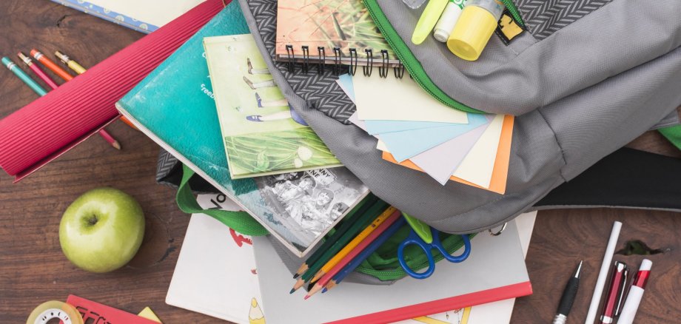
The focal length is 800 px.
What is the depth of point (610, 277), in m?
0.754
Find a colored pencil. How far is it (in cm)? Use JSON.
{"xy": [67, 79], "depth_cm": 77.5}
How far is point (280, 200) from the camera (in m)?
0.663
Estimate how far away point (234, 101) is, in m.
0.657
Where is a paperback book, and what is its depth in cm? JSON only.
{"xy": [258, 114], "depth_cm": 65.9}
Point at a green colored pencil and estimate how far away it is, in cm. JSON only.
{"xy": [341, 243], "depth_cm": 70.7}
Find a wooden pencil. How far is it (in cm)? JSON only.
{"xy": [354, 252], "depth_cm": 71.2}
